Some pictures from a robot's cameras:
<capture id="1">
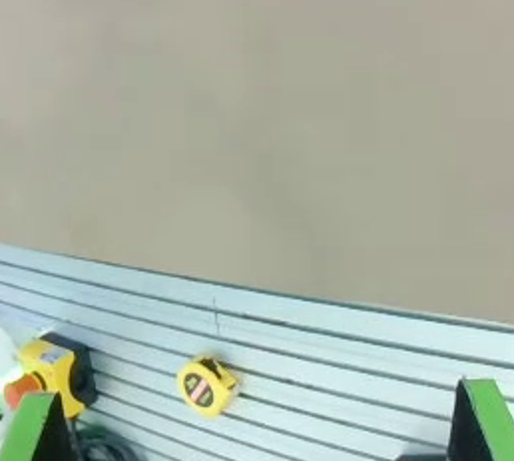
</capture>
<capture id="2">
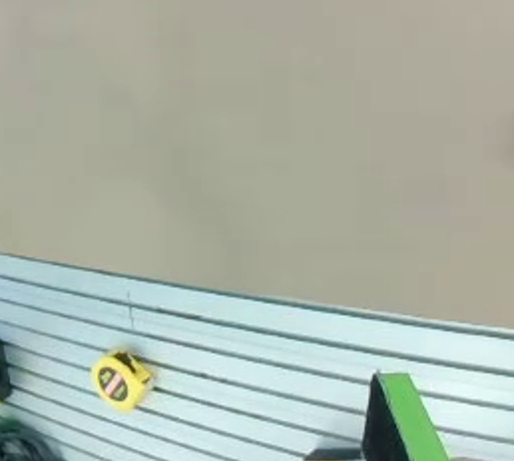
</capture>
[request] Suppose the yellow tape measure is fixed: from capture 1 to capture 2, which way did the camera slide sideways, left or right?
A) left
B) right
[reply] B
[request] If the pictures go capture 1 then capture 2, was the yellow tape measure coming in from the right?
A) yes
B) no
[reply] A
